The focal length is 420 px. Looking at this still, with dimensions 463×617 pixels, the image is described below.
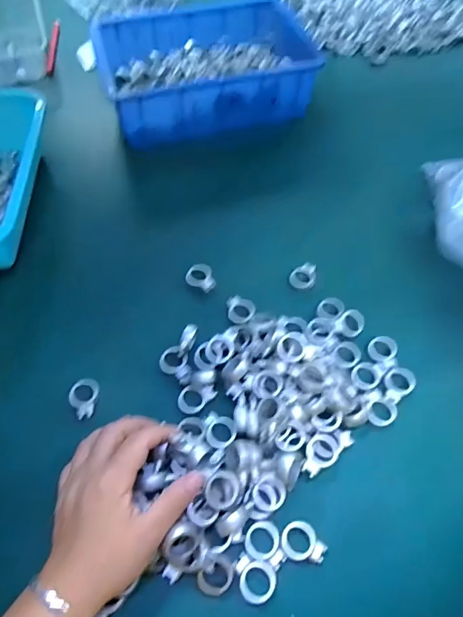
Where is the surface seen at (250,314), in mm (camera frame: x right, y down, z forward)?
(19, 6, 442)

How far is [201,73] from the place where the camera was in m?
0.608

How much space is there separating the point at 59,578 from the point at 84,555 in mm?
22

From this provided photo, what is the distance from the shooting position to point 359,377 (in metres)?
0.406

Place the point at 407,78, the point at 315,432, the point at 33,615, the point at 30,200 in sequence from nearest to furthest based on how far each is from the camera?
the point at 33,615 < the point at 315,432 < the point at 30,200 < the point at 407,78

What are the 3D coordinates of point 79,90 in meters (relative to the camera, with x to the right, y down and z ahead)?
(-0.241, -0.344, 0.670)

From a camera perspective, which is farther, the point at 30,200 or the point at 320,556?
the point at 30,200

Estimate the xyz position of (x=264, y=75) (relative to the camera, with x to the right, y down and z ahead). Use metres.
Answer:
(0.043, -0.310, 0.563)

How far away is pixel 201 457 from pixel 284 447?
0.237 ft

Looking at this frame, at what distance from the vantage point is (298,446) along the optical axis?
14.26 inches

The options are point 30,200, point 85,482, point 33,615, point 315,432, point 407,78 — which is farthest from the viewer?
point 407,78

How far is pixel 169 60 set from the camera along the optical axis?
633mm

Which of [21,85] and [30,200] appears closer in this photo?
[30,200]

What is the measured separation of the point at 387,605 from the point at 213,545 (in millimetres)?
138

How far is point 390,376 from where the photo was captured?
1.328ft

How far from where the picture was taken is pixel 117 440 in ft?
1.092

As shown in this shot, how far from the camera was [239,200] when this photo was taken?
1.964 feet

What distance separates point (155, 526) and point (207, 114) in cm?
50.1

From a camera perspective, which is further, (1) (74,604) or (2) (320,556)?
(2) (320,556)

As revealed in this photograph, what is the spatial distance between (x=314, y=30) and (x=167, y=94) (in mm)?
360

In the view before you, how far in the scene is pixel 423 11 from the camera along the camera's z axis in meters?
0.740

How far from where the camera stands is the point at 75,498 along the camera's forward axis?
0.313 m

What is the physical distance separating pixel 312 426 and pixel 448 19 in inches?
30.14
